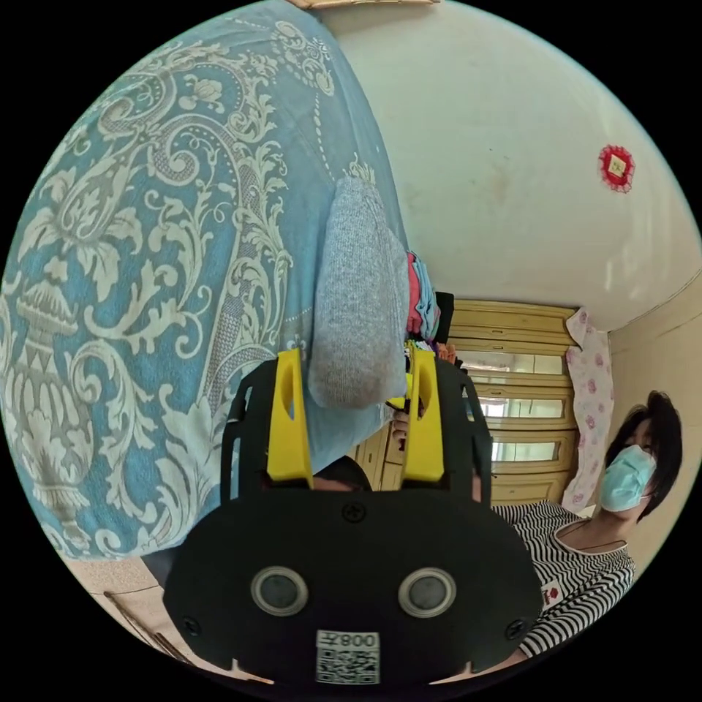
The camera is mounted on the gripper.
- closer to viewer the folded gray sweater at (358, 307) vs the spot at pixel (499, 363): folded gray sweater at (358, 307)
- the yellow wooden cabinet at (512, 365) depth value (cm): 148
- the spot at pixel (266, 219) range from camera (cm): 16
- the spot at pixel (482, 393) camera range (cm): 154
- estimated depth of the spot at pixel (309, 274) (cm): 24
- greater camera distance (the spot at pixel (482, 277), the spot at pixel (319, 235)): spot at pixel (482, 277)
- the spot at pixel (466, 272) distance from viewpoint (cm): 135
